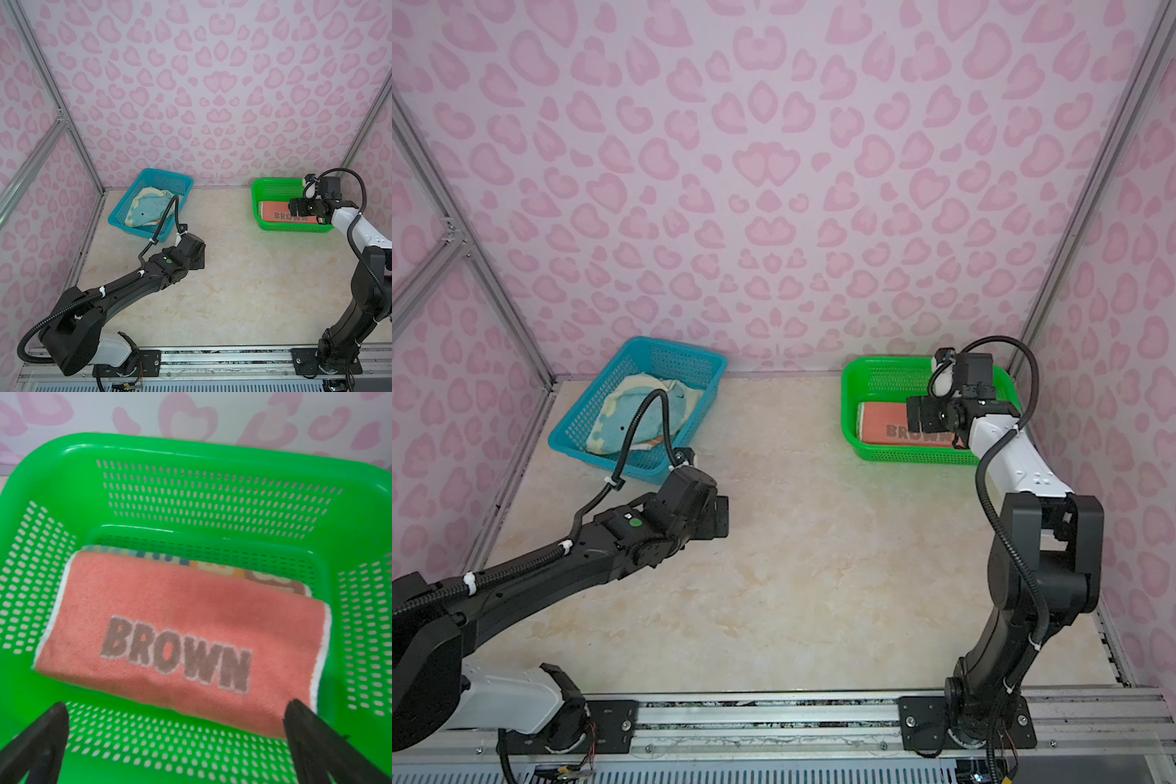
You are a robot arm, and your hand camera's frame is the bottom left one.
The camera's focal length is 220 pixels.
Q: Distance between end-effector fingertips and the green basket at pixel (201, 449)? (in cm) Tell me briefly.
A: Distance is 20.7 cm.
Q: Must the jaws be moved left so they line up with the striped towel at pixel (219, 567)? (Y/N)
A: N
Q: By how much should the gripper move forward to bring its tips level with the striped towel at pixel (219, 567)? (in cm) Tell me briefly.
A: That'd be 16.9 cm.
